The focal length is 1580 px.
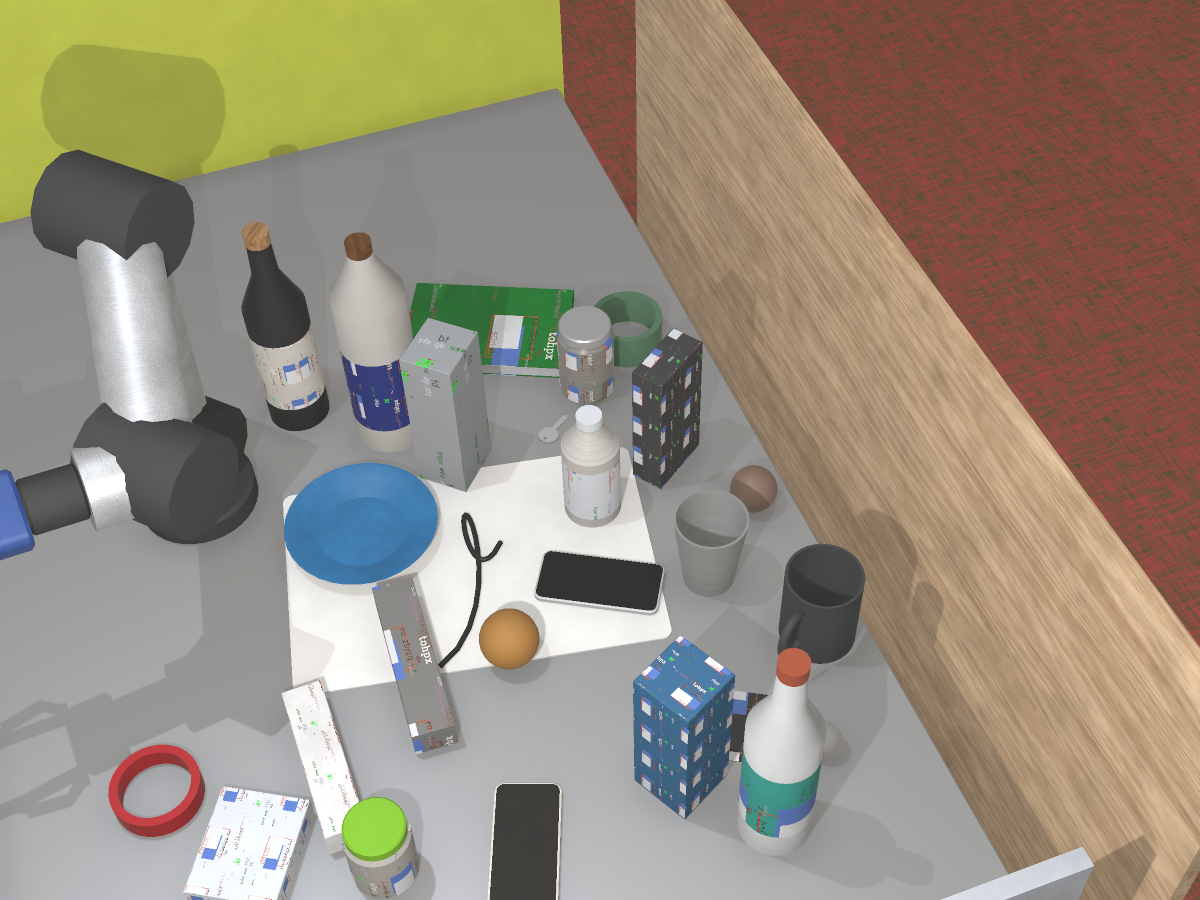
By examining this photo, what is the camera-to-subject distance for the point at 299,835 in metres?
1.603

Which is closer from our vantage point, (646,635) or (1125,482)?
(646,635)

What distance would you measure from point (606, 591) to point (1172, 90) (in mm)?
2331

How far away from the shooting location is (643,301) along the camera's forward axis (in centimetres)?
206.4

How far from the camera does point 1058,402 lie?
2.920m

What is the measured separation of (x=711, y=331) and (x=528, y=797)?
1.046 m

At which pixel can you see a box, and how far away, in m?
(666, 407), 1.810 m

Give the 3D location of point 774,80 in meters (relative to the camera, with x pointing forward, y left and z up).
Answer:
(1.978, -0.219, 0.463)

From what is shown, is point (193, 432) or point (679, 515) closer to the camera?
point (193, 432)

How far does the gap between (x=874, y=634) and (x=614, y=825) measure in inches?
26.25

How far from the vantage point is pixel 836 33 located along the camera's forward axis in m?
3.680

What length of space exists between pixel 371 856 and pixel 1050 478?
0.757 metres

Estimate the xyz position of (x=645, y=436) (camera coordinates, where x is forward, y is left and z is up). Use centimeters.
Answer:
(185.6, -5.3, 1.6)

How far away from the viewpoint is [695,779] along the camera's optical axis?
5.207 ft

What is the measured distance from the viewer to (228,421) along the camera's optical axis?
1808 millimetres

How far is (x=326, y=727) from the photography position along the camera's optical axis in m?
1.669

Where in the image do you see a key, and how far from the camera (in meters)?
[551,431], 1.975 meters

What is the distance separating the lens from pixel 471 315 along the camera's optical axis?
2.091m
